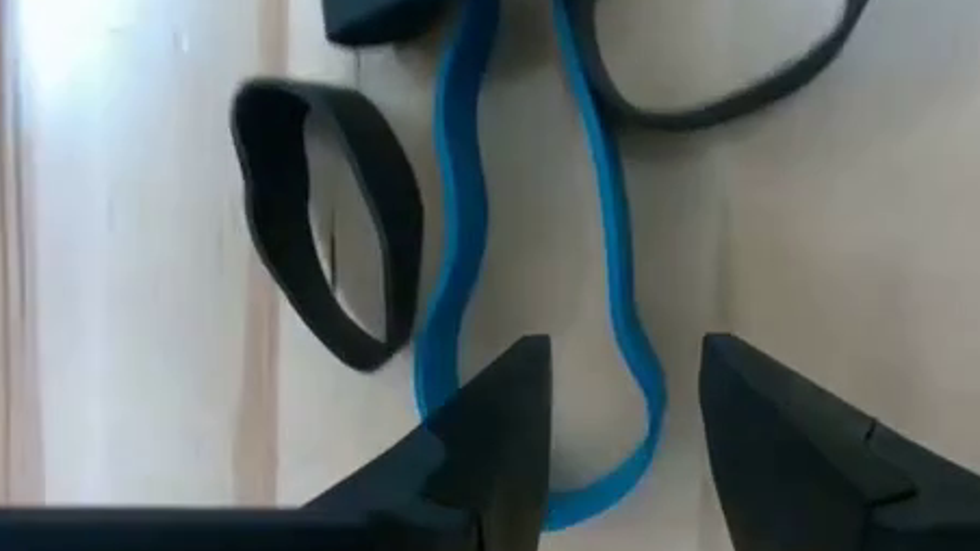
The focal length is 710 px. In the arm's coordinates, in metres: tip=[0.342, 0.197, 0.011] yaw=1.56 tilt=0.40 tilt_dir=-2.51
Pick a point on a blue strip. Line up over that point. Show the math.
Blue strip: pixel (573, 504)
Going straight down, the gripper lands at: (650, 352)
Offset right in the image ≈ -0.015 m
Offset up in the image ≈ -0.029 m
Image right, in the arm's axes = (cos(yaw), sin(yaw)) = (cos(1.56), sin(1.56)) = (0.011, 1.000)
Image up, in the arm's axes = (-sin(yaw), cos(yaw)) = (-1.000, 0.011)
Move = offset right × image right + offset up × image up = -0.015 × (0.011, 1.000) + (-0.029) × (-1.000, 0.011) = (0.029, -0.015) m
New position = tip + move = (0.342, 0.197) + (0.029, -0.015) = (0.371, 0.182) m
Distance to move = √(0.029² + (-0.015)²) = 0.033 m
Lined up to begin with (within 0.02 m)? 0.033 ≥ 0.02, so no
